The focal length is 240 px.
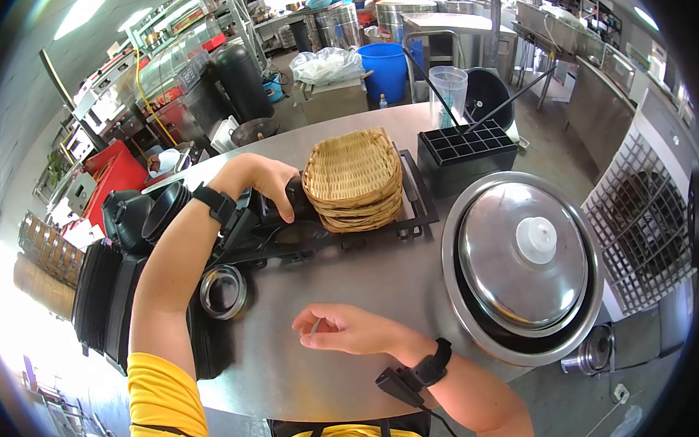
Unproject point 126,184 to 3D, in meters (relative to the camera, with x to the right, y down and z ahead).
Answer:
(-1.626, -0.240, 1.156)

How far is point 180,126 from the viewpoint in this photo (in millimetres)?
1554

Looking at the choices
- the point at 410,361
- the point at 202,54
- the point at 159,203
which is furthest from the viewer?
the point at 202,54

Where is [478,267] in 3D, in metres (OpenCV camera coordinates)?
(0.149, 0.057, 0.243)

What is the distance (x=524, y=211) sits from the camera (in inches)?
10.16

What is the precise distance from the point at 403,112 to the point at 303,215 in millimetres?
430

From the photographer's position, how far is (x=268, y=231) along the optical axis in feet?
1.410

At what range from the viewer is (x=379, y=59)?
162.5 centimetres

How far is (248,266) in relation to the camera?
0.424 m

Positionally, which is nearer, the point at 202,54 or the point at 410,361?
the point at 410,361

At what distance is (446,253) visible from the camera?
0.266 meters

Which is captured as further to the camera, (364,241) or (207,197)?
(364,241)

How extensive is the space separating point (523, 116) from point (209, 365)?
2613mm

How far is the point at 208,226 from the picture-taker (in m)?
0.260

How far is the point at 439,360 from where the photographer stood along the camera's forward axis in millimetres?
234

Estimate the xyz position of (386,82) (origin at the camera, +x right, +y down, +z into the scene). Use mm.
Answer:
(330, -1171, 1798)

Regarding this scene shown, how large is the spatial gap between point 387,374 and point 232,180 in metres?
0.324

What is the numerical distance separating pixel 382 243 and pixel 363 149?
6.81 inches

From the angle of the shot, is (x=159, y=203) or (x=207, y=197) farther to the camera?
(x=159, y=203)

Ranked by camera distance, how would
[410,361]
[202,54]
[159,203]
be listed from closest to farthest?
[410,361], [159,203], [202,54]

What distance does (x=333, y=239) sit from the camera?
426mm

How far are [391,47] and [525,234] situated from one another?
6.593 feet

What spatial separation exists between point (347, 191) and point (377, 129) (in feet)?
0.432
